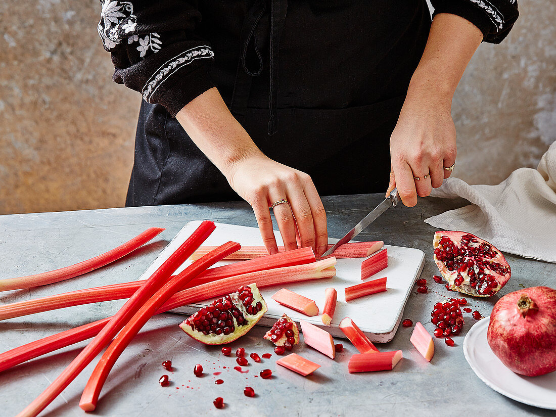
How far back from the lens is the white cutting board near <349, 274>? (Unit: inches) It's 34.1 in away.
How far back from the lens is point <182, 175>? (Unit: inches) It's 41.9 in away.
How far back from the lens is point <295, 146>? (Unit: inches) It's 41.4 in away.
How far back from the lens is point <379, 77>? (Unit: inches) It's 41.7 in away.
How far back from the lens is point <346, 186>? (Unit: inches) It's 45.0 in away.
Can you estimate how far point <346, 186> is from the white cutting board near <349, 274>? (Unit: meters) Somewhere around 0.297 m.
